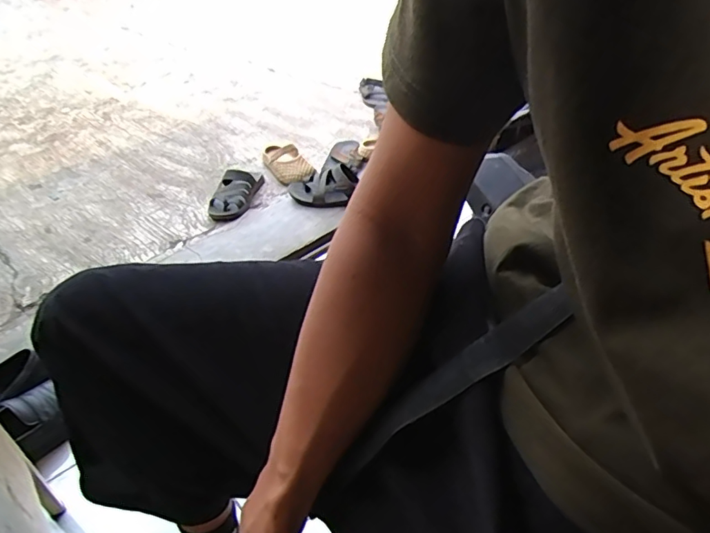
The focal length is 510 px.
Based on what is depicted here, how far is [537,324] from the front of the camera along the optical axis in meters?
0.29

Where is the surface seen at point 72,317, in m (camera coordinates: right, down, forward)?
(-0.233, 0.042, 0.421)

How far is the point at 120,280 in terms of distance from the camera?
1.475 feet

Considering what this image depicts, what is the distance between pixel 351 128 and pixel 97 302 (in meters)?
1.48

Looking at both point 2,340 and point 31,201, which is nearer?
point 2,340

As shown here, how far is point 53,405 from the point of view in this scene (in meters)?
0.84

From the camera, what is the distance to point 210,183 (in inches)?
58.70

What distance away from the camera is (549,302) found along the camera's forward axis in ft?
0.95

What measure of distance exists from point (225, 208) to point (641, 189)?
1253mm

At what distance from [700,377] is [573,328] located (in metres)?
0.10

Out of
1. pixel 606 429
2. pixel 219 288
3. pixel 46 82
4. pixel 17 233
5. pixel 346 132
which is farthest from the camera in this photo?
pixel 46 82

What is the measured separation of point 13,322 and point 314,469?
974 mm

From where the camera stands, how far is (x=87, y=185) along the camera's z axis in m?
1.44

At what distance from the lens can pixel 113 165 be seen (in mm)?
1549

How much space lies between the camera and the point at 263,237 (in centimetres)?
128.3

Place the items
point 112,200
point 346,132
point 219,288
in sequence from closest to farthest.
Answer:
1. point 219,288
2. point 112,200
3. point 346,132

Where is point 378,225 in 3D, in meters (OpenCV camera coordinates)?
(0.014, -0.025, 0.305)

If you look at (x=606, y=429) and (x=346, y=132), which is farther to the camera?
(x=346, y=132)

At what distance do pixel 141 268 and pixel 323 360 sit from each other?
0.730 feet

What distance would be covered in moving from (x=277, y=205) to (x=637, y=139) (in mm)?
1272

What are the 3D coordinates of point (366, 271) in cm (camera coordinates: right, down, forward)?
(0.7, 0.3, 31.2)

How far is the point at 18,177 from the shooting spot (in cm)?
146.0
